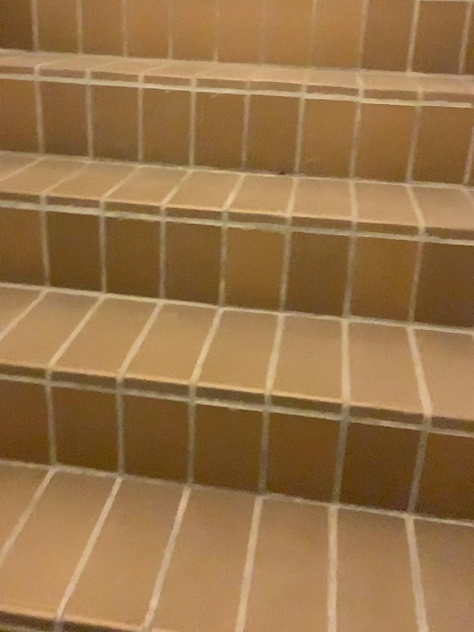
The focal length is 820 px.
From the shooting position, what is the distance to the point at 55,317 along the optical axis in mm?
1358

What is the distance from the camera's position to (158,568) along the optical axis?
1084mm

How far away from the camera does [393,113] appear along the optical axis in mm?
1535

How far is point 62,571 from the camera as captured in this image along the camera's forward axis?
41.7 inches

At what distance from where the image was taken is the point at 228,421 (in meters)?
1.19

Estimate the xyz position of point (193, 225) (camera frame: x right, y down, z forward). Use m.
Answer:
(-0.07, -0.15, 1.36)

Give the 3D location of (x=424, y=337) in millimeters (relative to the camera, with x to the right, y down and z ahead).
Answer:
(304, 33, 1369)

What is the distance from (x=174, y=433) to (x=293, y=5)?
101 cm

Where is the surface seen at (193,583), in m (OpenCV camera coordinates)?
(-0.06, 0.33, 1.06)

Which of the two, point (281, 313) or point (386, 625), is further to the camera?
point (281, 313)

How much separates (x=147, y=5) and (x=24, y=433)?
39.9 inches

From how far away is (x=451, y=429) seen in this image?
3.74 ft

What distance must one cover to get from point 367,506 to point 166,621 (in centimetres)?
36

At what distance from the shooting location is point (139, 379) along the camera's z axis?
1.19 metres

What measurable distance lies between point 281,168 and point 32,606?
0.93 metres

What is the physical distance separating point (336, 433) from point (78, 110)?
2.77ft

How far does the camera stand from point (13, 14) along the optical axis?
181cm

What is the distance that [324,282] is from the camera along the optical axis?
4.57 feet

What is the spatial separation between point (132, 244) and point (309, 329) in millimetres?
331
